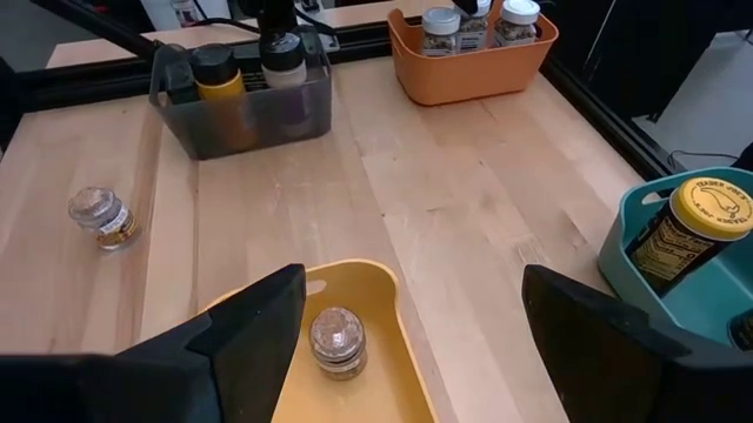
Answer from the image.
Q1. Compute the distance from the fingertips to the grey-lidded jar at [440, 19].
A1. Something like 42.1 centimeters.

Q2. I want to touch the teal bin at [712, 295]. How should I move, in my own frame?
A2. Estimate: 28.8 centimeters to the right, 13.3 centimeters down and 19.7 centimeters forward.

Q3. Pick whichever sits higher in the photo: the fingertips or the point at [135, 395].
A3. The fingertips are higher in the photo.

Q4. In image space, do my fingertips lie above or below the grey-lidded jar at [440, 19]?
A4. The fingertips appear below the grey-lidded jar at [440, 19] in the photo.

